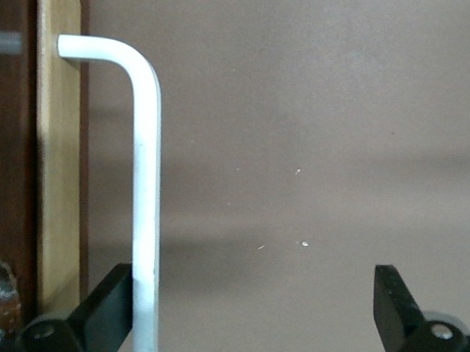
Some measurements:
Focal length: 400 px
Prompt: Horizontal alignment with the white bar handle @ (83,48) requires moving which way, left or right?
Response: left

